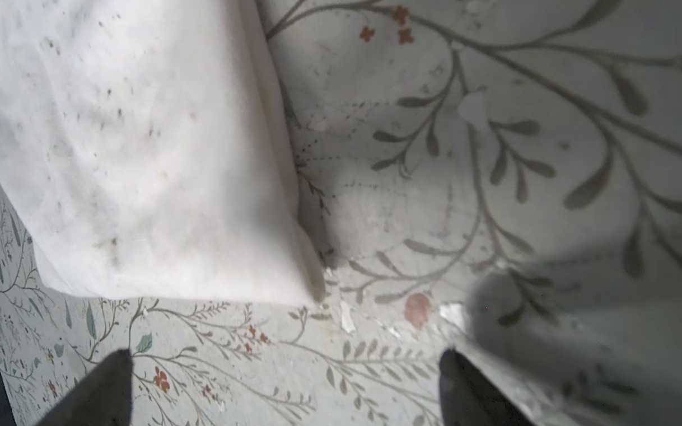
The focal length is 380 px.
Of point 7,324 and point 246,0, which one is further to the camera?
point 7,324

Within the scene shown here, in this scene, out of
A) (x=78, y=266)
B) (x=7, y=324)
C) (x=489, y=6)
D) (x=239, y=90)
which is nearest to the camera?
(x=489, y=6)

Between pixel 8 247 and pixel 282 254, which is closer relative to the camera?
pixel 282 254

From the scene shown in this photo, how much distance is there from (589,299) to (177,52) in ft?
0.438

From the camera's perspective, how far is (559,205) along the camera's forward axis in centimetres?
9.1

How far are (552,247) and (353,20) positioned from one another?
71 millimetres

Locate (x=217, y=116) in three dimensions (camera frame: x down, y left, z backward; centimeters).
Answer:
(-2.9, 4.0, -11.3)

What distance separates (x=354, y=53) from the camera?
0.102 m

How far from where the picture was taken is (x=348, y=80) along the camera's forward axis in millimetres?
106

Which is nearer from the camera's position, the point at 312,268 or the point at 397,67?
the point at 397,67

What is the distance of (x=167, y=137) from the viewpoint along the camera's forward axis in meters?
0.132

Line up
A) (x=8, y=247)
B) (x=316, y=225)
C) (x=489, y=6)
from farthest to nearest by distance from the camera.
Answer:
(x=8, y=247) → (x=316, y=225) → (x=489, y=6)

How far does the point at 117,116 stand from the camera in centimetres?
15.5

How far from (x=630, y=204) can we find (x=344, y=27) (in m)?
0.074

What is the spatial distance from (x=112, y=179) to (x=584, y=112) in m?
0.175

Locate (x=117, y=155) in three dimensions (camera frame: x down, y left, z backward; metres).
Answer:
(-0.024, 0.101, -0.157)

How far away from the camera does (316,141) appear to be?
0.389 feet

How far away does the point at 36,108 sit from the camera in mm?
185

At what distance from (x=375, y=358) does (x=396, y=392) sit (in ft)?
0.037

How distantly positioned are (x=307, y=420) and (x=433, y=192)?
0.106 m

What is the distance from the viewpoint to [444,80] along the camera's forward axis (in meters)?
0.094

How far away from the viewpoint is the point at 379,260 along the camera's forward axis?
0.120 meters

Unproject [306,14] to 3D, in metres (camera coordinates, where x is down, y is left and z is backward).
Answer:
(-0.056, 0.011, -0.106)
